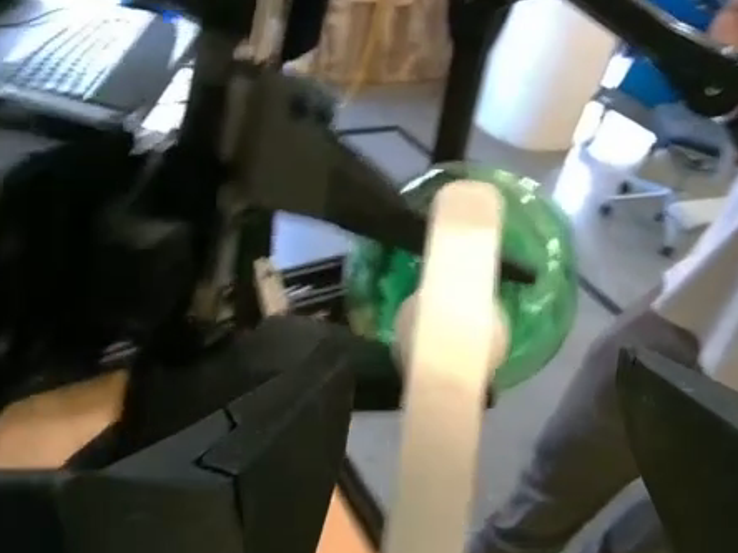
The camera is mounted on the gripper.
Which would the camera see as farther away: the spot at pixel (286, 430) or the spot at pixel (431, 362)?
the spot at pixel (431, 362)
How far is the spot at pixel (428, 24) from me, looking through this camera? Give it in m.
about 3.45 m
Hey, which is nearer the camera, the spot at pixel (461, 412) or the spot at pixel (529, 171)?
the spot at pixel (461, 412)
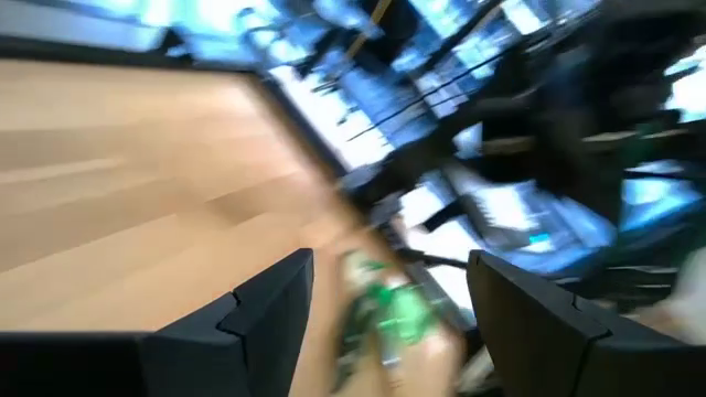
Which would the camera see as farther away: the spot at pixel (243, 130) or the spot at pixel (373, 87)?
the spot at pixel (373, 87)
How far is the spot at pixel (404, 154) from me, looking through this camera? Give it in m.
about 0.67 m
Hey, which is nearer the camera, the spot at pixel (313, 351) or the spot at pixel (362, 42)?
the spot at pixel (313, 351)
